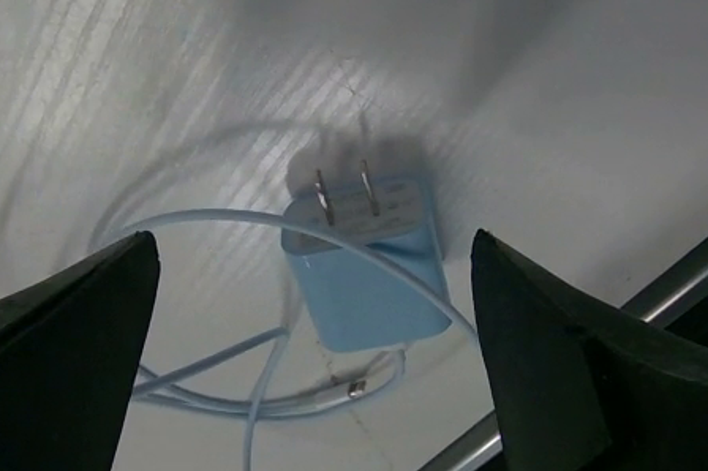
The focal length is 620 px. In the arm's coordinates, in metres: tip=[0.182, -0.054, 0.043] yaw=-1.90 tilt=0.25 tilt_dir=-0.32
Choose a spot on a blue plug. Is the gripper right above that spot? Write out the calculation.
Blue plug: at (361, 308)
Spot straight below the gripper: (317, 153)
Gap right in the picture: about 0.013 m
Gap up in the picture: about -0.036 m
Picture right, in the arm's axes = (cos(yaw), sin(yaw)) = (cos(-1.90), sin(-1.90)) = (-0.323, -0.946)
Picture up, in the arm's axes = (-sin(yaw), cos(yaw)) = (0.946, -0.323)
Move = gap right * picture right + gap up * picture up = 0.013 * (-0.323, -0.946) + (-0.036) * (0.946, -0.323) = (-0.038, -0.001) m
Target = tip + move = (0.182, -0.054) + (-0.038, -0.001) = (0.144, -0.055) m
Length of the move = sqrt((-0.038)^2 + (-0.001)^2) = 0.038 m
Lined up (within 0.02 m)? 0.038 >= 0.02, so no
